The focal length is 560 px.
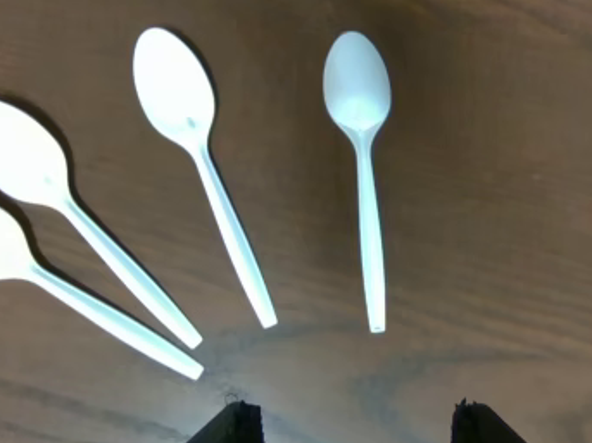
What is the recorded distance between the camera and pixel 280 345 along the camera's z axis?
30.1 centimetres

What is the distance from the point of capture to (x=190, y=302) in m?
0.305

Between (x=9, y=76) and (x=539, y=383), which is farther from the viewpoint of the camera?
(x=9, y=76)

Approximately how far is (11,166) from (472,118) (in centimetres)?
25.1

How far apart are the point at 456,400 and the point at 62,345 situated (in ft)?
0.691

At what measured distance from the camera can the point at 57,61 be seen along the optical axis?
1.055ft

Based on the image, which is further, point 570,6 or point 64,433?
point 570,6

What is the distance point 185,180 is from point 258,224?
0.152 feet

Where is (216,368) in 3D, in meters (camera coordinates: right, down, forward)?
(-0.041, 0.078, 0.300)

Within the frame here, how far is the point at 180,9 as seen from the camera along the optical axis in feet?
1.063

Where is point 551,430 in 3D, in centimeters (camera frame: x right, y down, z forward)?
(14.0, 11.5, 29.2)

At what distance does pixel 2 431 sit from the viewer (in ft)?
0.980

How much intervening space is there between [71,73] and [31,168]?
0.057 m

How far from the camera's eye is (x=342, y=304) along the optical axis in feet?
0.993

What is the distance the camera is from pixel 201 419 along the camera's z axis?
0.297 metres

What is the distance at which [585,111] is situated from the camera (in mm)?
313

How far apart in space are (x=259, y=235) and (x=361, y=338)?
0.258 ft

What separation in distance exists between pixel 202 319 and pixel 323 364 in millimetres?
69

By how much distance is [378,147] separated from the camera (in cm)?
31.3

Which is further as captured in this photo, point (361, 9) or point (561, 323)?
point (361, 9)

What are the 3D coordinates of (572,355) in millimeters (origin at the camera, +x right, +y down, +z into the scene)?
(154, 75, 297)
